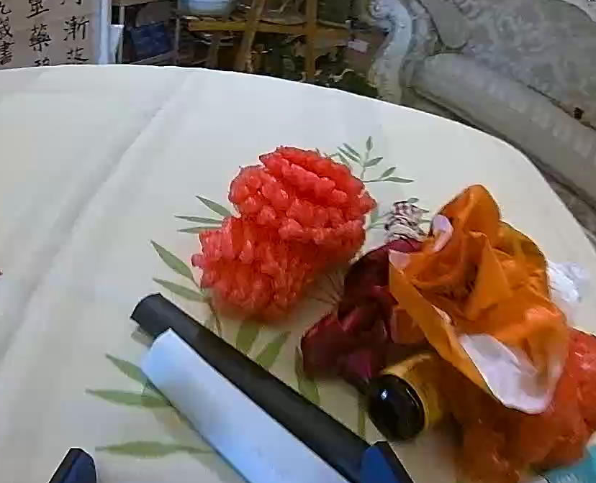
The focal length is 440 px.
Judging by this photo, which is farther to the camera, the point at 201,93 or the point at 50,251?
the point at 201,93

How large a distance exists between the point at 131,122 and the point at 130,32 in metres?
1.298

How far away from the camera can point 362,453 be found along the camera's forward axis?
0.119 meters

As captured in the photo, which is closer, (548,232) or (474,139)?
(548,232)

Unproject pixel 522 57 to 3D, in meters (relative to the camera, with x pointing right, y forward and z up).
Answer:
(1.102, 1.823, 0.948)

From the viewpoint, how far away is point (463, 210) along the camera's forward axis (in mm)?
115

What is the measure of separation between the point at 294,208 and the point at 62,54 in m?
1.092

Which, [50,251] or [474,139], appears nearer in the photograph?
[50,251]

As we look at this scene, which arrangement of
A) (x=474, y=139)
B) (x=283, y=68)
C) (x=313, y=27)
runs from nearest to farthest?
(x=474, y=139) → (x=313, y=27) → (x=283, y=68)

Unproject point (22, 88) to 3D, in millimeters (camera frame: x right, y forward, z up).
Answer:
(-215, 299, 141)

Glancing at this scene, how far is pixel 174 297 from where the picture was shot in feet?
0.524

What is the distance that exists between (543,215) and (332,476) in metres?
0.274

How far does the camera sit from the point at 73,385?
121mm

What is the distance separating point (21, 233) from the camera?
17.0cm

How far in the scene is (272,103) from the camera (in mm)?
328

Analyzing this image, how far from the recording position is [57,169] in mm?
213

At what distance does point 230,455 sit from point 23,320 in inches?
3.55

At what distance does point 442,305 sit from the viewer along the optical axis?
4.30 inches

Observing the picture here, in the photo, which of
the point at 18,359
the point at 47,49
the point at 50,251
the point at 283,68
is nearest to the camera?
the point at 18,359

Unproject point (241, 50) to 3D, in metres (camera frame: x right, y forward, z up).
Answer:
(-0.148, 1.265, 0.595)

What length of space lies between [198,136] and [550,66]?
214.7cm

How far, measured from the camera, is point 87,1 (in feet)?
2.993

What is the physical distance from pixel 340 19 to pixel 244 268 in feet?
4.861
